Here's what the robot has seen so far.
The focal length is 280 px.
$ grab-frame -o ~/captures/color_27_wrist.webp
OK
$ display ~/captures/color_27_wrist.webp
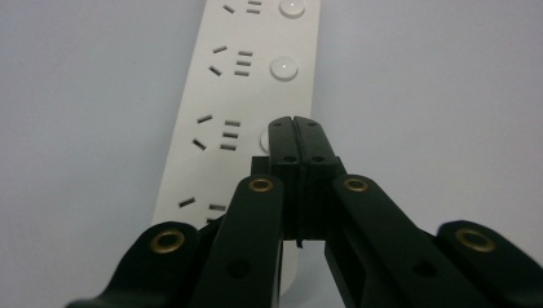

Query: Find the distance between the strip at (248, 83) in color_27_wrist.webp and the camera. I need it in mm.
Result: It's roughly 150 mm from the lens.
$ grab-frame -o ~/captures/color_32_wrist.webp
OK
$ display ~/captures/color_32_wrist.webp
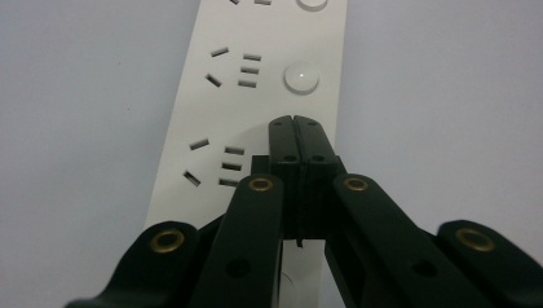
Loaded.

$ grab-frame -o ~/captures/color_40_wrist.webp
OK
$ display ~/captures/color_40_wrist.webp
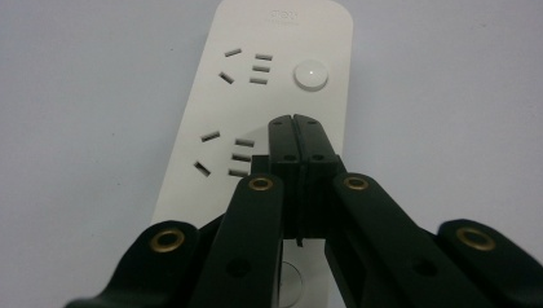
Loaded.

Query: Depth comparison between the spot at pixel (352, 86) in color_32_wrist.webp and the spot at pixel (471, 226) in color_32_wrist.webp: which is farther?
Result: The spot at pixel (352, 86) in color_32_wrist.webp, I'd say.
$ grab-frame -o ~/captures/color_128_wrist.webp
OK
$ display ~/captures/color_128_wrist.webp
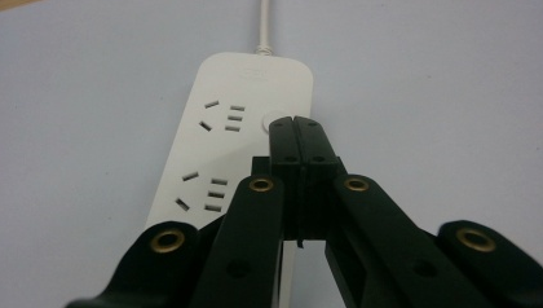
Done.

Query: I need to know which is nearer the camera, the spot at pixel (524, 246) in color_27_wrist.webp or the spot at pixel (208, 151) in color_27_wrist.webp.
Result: The spot at pixel (208, 151) in color_27_wrist.webp is closest.
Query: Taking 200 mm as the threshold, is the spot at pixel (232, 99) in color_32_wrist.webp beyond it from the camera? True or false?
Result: false
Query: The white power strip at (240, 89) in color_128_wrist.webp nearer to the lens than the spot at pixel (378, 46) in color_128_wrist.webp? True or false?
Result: true
